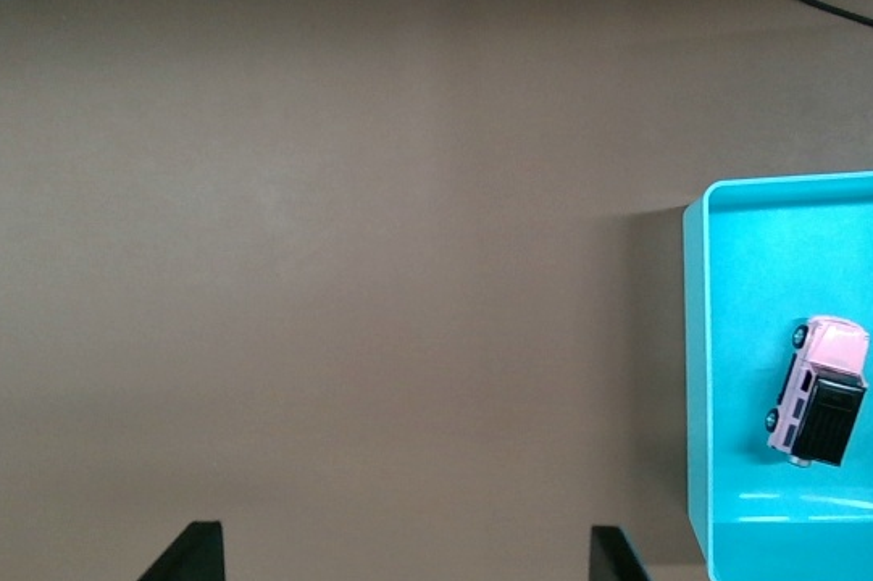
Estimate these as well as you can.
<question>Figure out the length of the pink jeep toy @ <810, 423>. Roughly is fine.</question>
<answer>132mm</answer>
